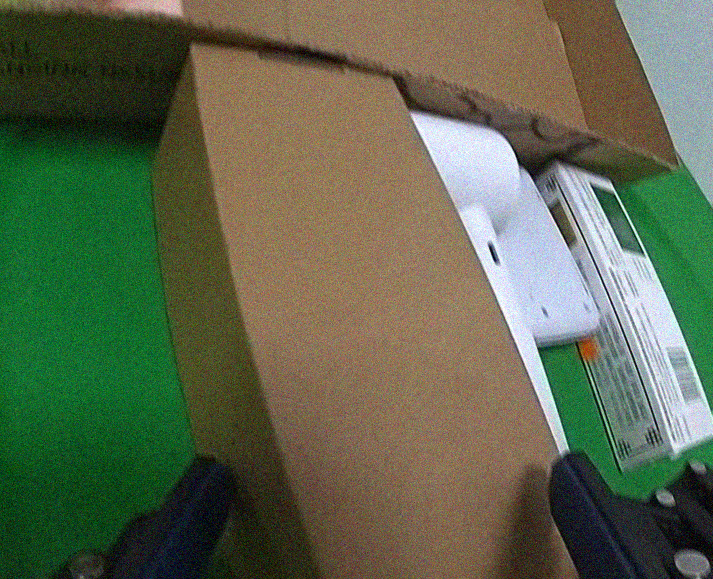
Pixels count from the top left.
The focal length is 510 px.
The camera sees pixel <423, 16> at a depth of 31.8 cm.
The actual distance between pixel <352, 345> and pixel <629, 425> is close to 20.2 cm.
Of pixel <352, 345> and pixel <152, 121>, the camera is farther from pixel <152, 121>.
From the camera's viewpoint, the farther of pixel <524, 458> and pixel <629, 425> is pixel <629, 425>.
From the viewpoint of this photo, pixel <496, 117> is 23.5 cm away.
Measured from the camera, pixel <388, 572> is 9.4 cm away.
